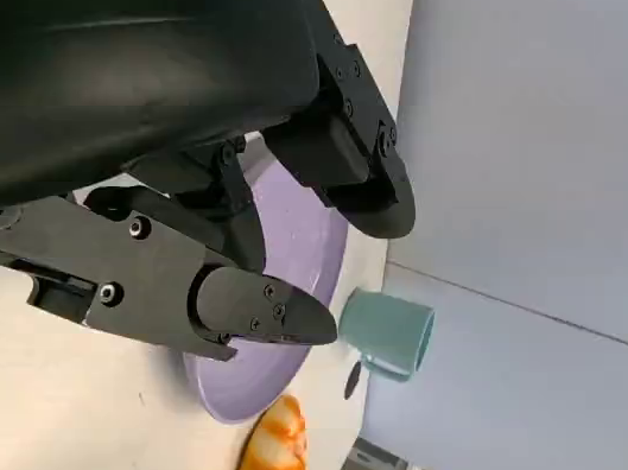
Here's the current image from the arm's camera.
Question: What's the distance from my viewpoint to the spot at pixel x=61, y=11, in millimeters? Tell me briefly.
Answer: The depth of the spot at pixel x=61, y=11 is 54 mm.

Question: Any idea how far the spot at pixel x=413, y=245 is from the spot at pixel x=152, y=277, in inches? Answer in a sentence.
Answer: The direct distance between the spot at pixel x=413, y=245 and the spot at pixel x=152, y=277 works out to 20.6 in.

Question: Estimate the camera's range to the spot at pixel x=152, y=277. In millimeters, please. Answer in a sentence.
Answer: The spot at pixel x=152, y=277 appears at a camera distance of 97 mm.

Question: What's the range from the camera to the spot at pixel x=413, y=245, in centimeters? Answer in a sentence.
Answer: The spot at pixel x=413, y=245 appears at a camera distance of 59.5 cm.

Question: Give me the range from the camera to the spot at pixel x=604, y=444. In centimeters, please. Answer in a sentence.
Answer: The estimated depth of the spot at pixel x=604, y=444 from the camera is 57.1 cm.

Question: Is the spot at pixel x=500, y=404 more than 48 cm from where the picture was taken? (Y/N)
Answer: Y

